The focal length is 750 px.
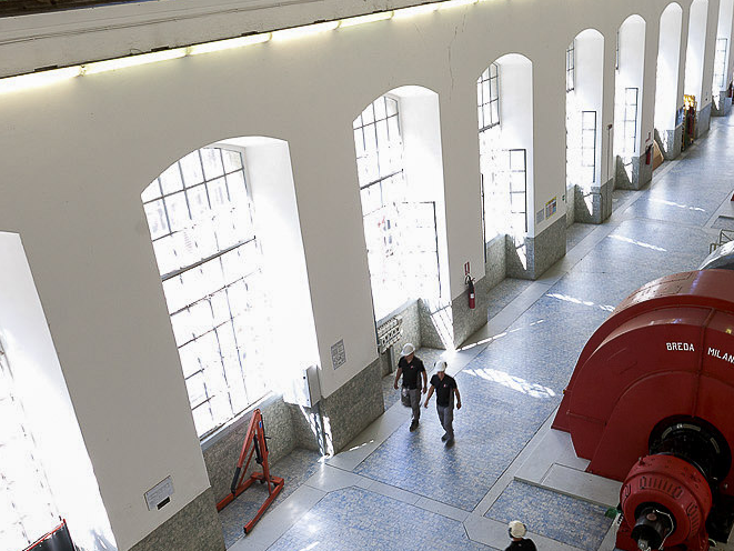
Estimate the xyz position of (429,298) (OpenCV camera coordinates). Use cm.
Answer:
(99, 33, 1141)

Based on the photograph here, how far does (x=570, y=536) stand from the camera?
7.75m

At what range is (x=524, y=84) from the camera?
39.6 feet

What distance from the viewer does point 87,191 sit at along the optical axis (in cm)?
656

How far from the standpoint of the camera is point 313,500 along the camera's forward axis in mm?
9045

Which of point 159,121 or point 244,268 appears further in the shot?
point 244,268

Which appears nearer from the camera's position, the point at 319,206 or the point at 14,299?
the point at 14,299

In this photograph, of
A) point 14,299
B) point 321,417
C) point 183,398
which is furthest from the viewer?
point 321,417

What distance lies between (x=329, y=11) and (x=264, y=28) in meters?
0.89

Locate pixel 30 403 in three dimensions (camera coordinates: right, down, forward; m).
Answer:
(-2.67, 1.03, 7.12)

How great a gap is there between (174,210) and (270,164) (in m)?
1.04

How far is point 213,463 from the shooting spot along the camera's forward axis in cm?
900

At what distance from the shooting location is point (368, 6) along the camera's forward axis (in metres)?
8.34

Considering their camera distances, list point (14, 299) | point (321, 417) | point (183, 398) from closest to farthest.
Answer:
1. point (14, 299)
2. point (183, 398)
3. point (321, 417)

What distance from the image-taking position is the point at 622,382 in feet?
23.1

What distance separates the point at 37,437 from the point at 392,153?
5440 mm

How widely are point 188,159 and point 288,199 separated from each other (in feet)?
3.47

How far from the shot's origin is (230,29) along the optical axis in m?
7.05

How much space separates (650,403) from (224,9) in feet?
17.4

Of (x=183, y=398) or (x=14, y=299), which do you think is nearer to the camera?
(x=14, y=299)

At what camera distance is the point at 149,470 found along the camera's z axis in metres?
7.64

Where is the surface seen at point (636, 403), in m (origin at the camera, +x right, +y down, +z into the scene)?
(2.59, 1.25, 6.94)

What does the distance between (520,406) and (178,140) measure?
552cm
